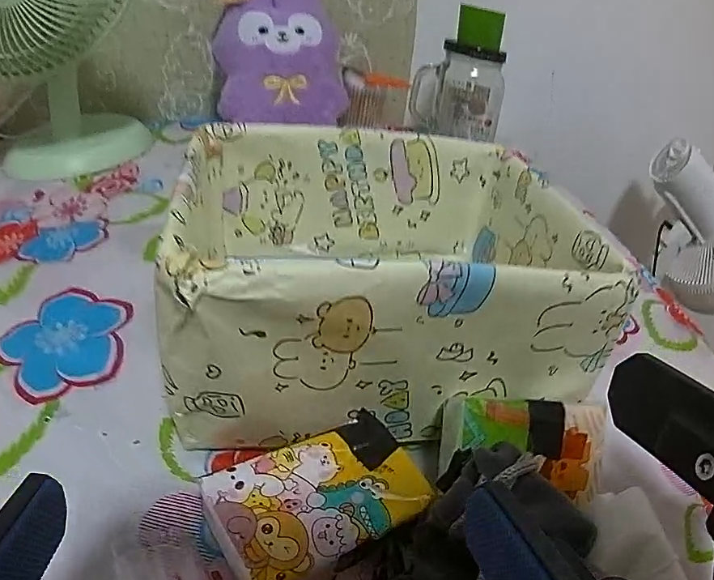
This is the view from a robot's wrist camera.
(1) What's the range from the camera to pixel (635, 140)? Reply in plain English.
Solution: In camera coordinates, pixel (635, 140) has a depth of 750 mm.
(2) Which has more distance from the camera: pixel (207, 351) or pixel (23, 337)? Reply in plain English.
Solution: Out of pixel (23, 337) and pixel (207, 351), the one further from the camera is pixel (23, 337).
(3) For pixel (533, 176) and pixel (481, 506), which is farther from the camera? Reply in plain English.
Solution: As for pixel (533, 176) and pixel (481, 506), the farther away is pixel (533, 176).
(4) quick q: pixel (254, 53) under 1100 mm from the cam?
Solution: yes
